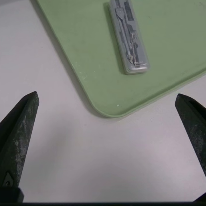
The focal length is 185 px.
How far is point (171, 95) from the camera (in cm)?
27.3
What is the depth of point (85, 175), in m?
0.23
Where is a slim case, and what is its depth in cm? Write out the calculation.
Pixel: (129, 39)
Edge pixels: (116, 39), (140, 33)
Apparent size = sqrt((140 - 116)^2 + (39 - 33)^2) = 25 px
Actual size ≈ 3.7 cm
Distance from the camera = focal length * actual size / apparent size = 185 * 3.7 / 25 = 27.4 cm
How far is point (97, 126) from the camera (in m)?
0.24
